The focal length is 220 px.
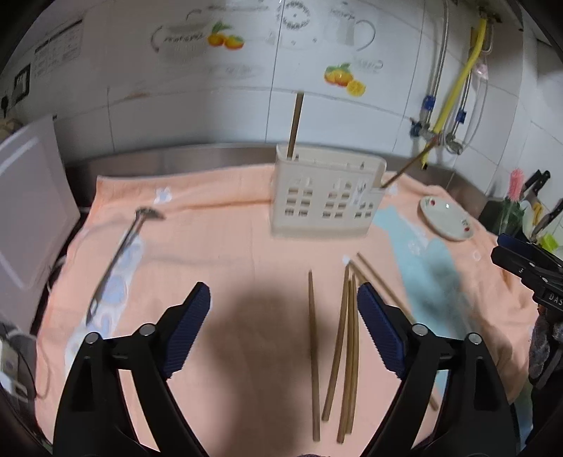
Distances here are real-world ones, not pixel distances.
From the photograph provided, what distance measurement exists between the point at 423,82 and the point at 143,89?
623 millimetres

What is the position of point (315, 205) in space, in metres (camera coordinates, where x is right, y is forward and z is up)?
(0.049, 0.334, 0.034)

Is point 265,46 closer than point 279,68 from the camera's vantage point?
Yes

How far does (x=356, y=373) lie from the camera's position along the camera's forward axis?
0.665 feet

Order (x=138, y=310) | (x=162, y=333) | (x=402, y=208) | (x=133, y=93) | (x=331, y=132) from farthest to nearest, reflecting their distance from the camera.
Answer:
(x=402, y=208)
(x=331, y=132)
(x=133, y=93)
(x=138, y=310)
(x=162, y=333)

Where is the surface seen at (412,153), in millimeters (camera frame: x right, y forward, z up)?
(363, 506, 206)

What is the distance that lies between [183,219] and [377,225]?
1.283ft

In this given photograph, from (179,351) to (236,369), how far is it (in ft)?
0.545

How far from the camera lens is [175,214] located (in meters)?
0.365

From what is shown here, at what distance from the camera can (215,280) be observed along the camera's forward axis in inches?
11.13

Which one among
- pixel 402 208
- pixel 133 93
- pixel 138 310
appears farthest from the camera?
pixel 402 208

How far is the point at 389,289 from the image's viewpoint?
0.308 meters

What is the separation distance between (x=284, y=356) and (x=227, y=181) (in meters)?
0.319

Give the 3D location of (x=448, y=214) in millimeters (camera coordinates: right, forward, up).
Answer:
(481, 500, 36)

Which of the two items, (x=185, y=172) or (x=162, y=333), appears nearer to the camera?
(x=162, y=333)

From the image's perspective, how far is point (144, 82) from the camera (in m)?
0.266

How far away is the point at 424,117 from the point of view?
40.6 cm

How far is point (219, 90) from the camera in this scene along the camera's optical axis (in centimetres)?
32.4

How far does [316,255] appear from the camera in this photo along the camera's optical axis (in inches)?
13.78

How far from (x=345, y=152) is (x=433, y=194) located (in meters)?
0.390

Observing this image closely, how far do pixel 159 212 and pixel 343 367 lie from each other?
0.380m

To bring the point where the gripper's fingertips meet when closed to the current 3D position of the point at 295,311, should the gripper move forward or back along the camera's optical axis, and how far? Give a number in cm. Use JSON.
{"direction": "forward", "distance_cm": 13.5}

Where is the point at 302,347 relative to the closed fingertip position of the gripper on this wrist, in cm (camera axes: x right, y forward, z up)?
(2.3, 9.8, -10.8)

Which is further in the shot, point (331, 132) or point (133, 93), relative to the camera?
point (331, 132)

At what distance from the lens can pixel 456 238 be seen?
41.3cm

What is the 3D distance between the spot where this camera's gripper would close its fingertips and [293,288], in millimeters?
172

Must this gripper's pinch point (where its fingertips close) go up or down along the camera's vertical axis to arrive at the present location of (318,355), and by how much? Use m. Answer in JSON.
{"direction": "down", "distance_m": 0.117}
